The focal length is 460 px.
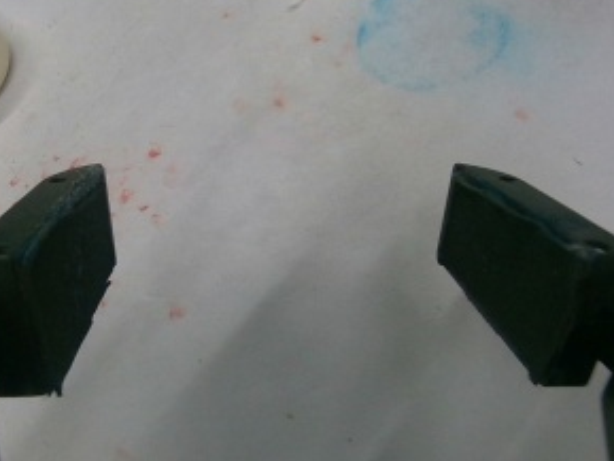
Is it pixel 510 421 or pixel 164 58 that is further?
pixel 164 58

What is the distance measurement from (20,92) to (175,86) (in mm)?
77

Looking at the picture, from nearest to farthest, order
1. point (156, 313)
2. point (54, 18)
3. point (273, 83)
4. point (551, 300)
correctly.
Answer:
point (551, 300) < point (156, 313) < point (273, 83) < point (54, 18)

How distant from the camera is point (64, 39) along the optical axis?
19.4 centimetres

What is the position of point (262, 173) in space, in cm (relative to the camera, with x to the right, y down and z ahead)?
(-1.4, -1.8, 14.3)

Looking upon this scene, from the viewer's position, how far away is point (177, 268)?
0.441 ft

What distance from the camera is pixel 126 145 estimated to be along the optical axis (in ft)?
0.522

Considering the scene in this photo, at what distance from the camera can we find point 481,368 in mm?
110

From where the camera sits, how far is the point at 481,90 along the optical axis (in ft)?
0.460

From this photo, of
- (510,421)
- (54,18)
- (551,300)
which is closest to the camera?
(551,300)

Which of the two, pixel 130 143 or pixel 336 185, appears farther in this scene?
pixel 130 143

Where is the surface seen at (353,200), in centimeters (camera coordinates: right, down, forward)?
(1.3, -0.8, 13.3)

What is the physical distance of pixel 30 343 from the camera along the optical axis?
6.9cm

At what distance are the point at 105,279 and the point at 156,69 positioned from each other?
4.19 inches

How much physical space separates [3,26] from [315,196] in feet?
0.629

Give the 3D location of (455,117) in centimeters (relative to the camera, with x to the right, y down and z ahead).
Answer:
(4.2, -3.3, 13.8)

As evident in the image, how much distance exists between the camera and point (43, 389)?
7.2cm

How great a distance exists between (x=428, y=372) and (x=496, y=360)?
1.5 cm

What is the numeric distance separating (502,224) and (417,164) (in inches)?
2.11

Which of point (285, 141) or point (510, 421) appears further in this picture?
point (285, 141)

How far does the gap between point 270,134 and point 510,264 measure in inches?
3.47

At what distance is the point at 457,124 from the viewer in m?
0.137

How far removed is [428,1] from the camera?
15.9 centimetres
